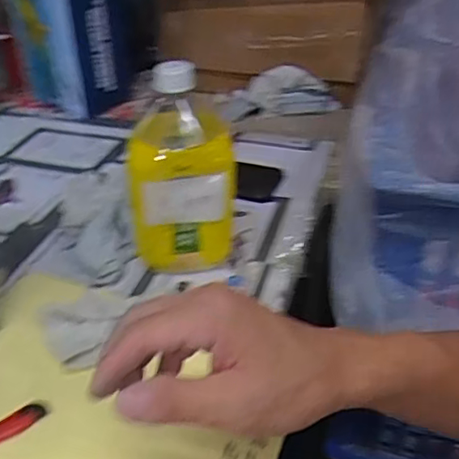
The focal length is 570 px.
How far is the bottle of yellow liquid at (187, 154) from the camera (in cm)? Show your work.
Edges: (169, 59), (193, 271)
Actual span ≈ 20.5 cm
Span in the image = √((193 − 169)² + (271 − 59)²) = 213 px
Distance from the camera = focal length × actual span ÷ span in the image = 570 × 20.5 ÷ 213 = 54.9 cm
